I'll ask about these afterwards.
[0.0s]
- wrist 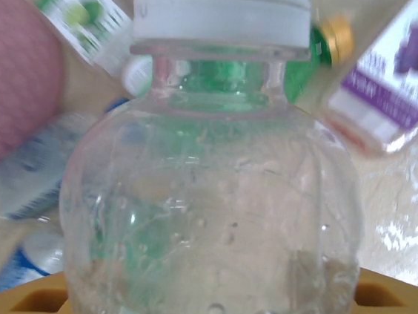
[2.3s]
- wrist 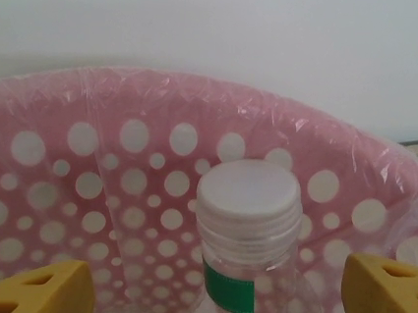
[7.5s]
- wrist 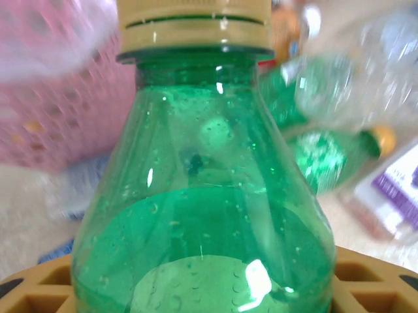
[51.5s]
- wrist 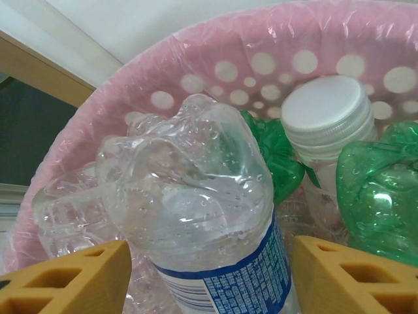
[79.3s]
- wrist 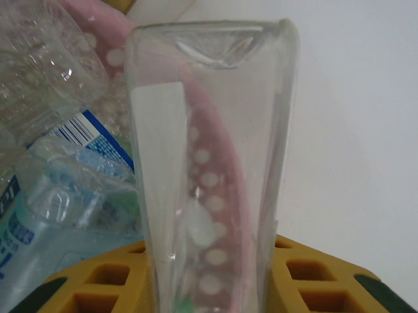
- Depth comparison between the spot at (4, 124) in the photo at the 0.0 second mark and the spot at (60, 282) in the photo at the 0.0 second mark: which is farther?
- the spot at (4, 124) in the photo at the 0.0 second mark
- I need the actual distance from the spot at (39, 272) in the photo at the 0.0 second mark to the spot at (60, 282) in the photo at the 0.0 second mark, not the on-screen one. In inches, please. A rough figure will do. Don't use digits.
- seven inches
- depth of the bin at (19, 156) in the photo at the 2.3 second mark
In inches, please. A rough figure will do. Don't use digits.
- six inches
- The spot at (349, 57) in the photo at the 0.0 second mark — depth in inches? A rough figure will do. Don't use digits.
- eight inches
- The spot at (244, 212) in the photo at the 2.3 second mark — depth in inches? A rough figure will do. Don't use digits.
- five inches
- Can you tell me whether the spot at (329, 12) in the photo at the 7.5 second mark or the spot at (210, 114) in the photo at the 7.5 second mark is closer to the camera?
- the spot at (210, 114) in the photo at the 7.5 second mark
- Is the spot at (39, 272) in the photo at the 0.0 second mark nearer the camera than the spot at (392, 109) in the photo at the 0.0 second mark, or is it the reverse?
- the spot at (392, 109) in the photo at the 0.0 second mark
